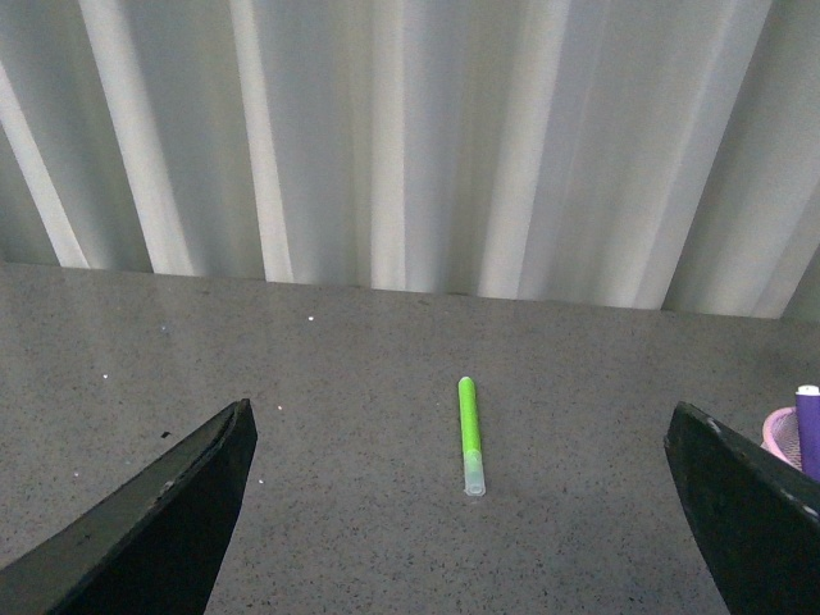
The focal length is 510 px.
Input: If the gripper moves 10 cm in the direction it points, is it still short of the purple pen, or not?
Output: Yes.
Input: I'm aiming for the purple pen: left or right from here?
Output: Right.
